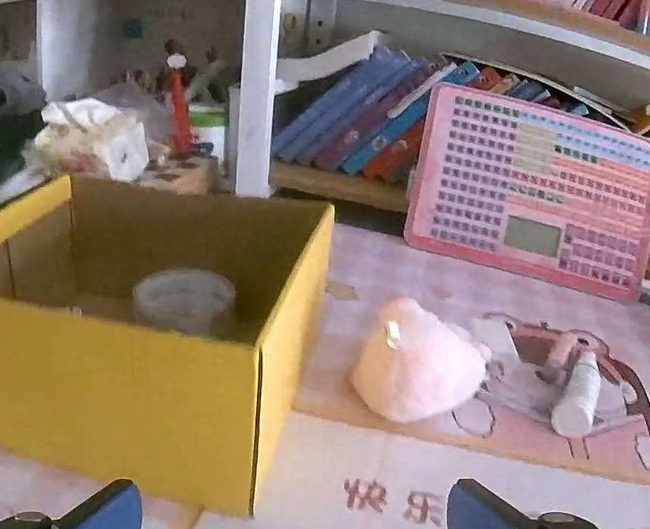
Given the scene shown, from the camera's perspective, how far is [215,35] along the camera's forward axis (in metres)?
0.978

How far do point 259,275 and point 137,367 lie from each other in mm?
211

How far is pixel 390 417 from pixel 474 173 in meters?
0.398

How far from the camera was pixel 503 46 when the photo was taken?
0.827 metres

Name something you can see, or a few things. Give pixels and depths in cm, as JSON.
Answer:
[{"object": "pink keyboard toy", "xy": [530, 202], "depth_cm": 67.4}, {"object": "pink plush toy", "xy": [416, 359], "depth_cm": 36.3}, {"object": "white tube", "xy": [575, 390], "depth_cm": 40.7}]

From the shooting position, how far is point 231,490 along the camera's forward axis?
0.294 metres

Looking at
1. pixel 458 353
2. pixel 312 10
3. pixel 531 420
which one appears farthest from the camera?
pixel 312 10

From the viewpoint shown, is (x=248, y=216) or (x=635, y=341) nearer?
(x=248, y=216)

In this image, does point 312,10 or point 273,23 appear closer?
point 273,23

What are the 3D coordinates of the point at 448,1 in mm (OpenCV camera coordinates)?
(169, -362, 704)

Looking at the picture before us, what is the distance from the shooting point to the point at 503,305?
59.2 centimetres

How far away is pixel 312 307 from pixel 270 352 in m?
0.138

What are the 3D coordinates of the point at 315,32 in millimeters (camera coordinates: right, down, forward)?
(-12, -399, 919)

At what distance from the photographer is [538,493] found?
13.54 inches

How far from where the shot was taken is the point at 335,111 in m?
0.782

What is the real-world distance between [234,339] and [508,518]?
38.8cm

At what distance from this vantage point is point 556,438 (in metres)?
0.400

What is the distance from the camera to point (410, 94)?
2.448 ft
